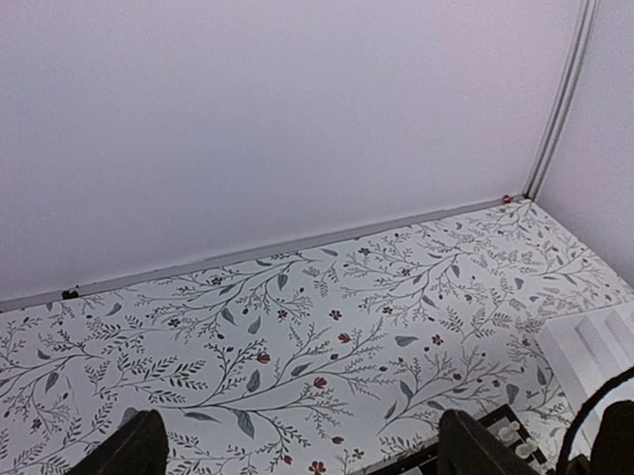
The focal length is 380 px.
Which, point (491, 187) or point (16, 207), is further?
point (491, 187)

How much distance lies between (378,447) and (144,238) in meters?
0.410

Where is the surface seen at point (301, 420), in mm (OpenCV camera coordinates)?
(-16, 197, 382)

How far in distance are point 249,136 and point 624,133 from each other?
748 mm

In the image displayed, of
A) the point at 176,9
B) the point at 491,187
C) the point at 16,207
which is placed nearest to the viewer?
the point at 176,9

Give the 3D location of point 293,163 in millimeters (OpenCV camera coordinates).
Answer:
(-34, -107, 548)

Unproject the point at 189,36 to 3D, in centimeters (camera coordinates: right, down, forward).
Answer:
(-14.3, -23.0, 38.1)

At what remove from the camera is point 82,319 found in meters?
0.447

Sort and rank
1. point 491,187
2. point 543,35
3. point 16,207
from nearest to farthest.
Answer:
point 16,207 < point 543,35 < point 491,187

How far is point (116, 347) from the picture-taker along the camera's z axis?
423mm

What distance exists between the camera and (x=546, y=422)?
0.385 metres

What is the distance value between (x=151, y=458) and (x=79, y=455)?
350 mm

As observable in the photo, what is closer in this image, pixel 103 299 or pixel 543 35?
pixel 103 299

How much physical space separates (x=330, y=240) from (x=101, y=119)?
1.292 feet

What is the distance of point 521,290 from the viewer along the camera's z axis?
572 mm

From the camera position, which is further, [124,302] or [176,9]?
[124,302]

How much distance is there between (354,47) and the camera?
0.476 meters

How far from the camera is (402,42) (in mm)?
500

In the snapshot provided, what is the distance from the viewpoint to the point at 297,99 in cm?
49.0

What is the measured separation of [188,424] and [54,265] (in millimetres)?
308

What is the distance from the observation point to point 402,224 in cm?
68.5

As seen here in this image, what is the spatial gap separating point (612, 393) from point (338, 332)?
41.7 cm

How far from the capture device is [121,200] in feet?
1.511
